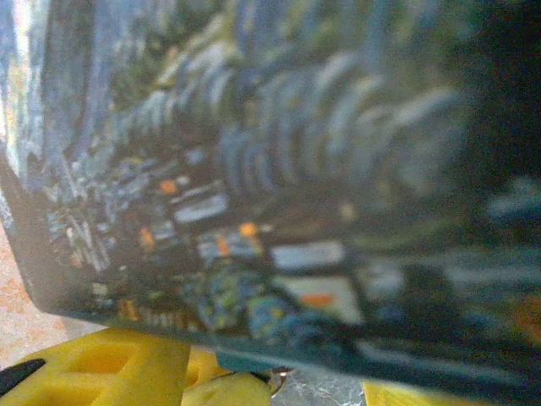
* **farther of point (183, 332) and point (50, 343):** Point (50, 343)
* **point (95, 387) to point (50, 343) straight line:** 639 millimeters
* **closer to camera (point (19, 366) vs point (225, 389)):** Point (19, 366)
